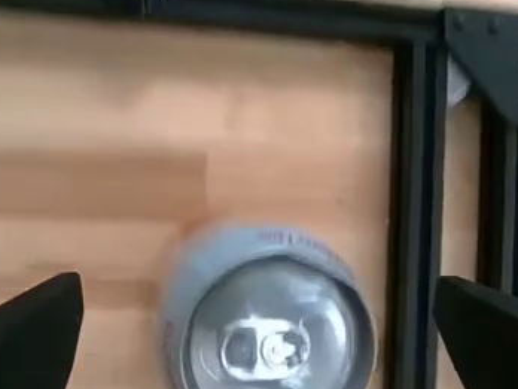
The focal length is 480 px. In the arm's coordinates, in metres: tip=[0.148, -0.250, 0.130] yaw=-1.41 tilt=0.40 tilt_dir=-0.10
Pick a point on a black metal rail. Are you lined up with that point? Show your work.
Black metal rail: at (417, 225)
Spot straight below the gripper: (215, 252)
Gap right in the picture ≈ 0.108 m
Gap up in the picture ≈ 0.015 m
Picture right, in the arm's axes = (cos(yaw), sin(yaw)) = (cos(-1.41), sin(-1.41)) = (0.160, -0.987)
Picture up, in the arm's axes = (-sin(yaw), cos(yaw)) = (0.987, 0.160)
Move = gap right × picture right + gap up × picture up = 0.108 × (0.160, -0.987) + 0.015 × (0.987, 0.160) = (0.032, -0.104) m
Target = tip + move = (0.148, -0.250) + (0.032, -0.104) = (0.180, -0.354) m
Length of the move = √(0.032² + (-0.104)²) = 0.109 m
Lined up (within 0.02 m)? 0.109 ≥ 0.02, so no
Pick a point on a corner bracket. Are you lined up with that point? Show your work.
Corner bracket: at (497, 64)
Spot straight below the gripper: (215, 252)
Gap right in the picture ≈ 0.149 m
Gap up in the picture ≈ 0.101 m
Picture right, in the arm's axes = (cos(yaw), sin(yaw)) = (cos(-1.41), sin(-1.41)) = (0.160, -0.987)
Picture up, in the arm's axes = (-sin(yaw), cos(yaw)) = (0.987, 0.160)
Move = gap right × picture right + gap up × picture up = 0.149 × (0.160, -0.987) + 0.101 × (0.987, 0.160) = (0.124, -0.131) m
Target = tip + move = (0.148, -0.250) + (0.124, -0.131) = (0.272, -0.381) m
Length of the move = √(0.124² + (-0.131)²) = 0.180 m
Lined up (within 0.02 m)? 0.180 ≥ 0.02, so no
